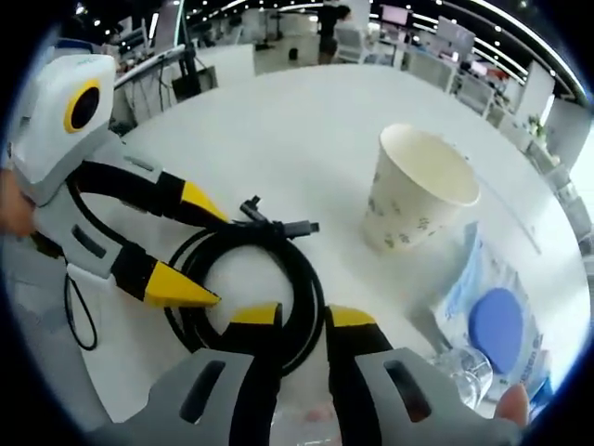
Distance between the surface at <261, 131> and the paper cup at <417, 190> please
(in inches)
Answer:
It comes to 8.5 inches.
Depth to the paper cup at <417, 190>, please. (in inches)
Answer:
Depth: 3.3 inches.
Range to the surface at <252, 102>? (in inches)
Answer:
Approximately 11.9 inches.
which one closer to camera, the surface at <261, 131> or the surface at <398, 325>?
Answer:
The closer one is the surface at <398, 325>.
Is the surface at <376, 329> more remote from the camera than the surface at <426, 228>? (Y/N)
Answer:
N.
what is distance of the surface at <360, 171> to the camera
(in inches)
Answer:
Close to 7.8 inches.
Give the depth of the surface at <405, 242> relative to the camera. (in inches)
Answer:
Roughly 4.8 inches from the viewpoint.
